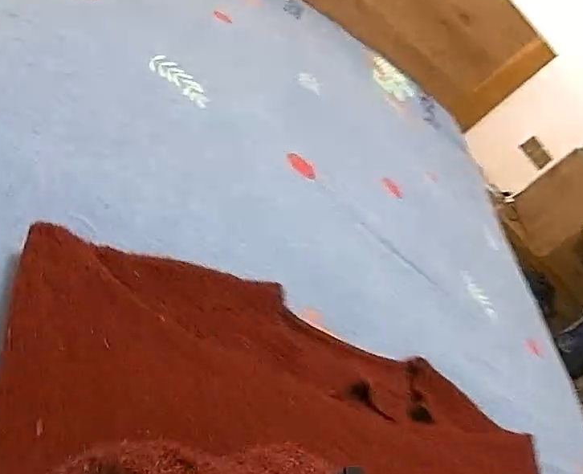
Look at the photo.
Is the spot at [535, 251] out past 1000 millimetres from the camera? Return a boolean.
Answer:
True
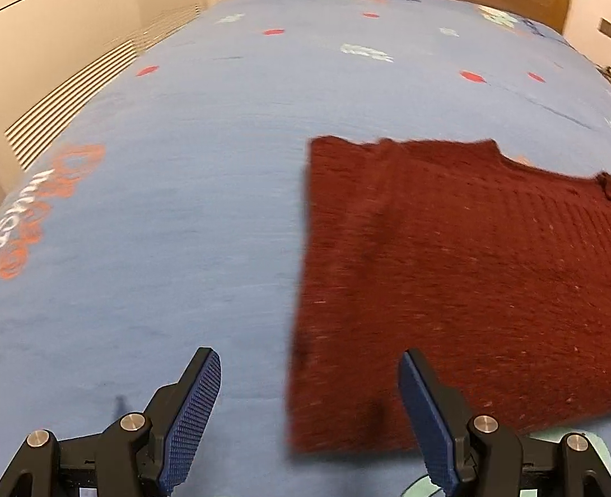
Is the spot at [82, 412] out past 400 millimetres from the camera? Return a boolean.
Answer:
False
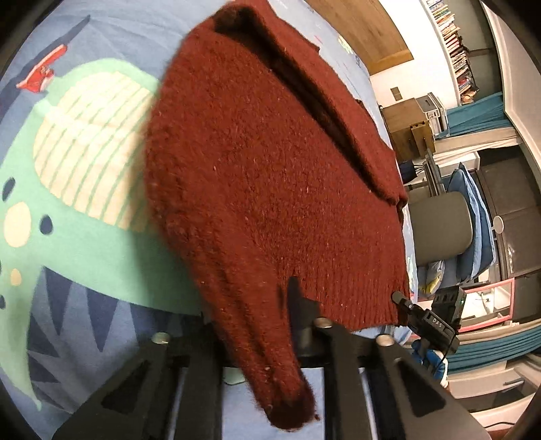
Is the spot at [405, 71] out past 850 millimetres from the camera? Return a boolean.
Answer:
True
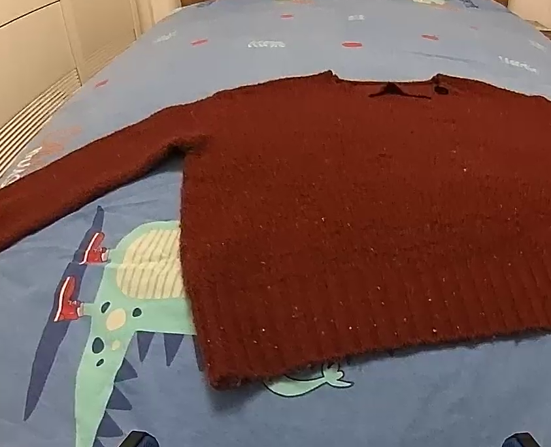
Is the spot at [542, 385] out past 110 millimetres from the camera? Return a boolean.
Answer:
True
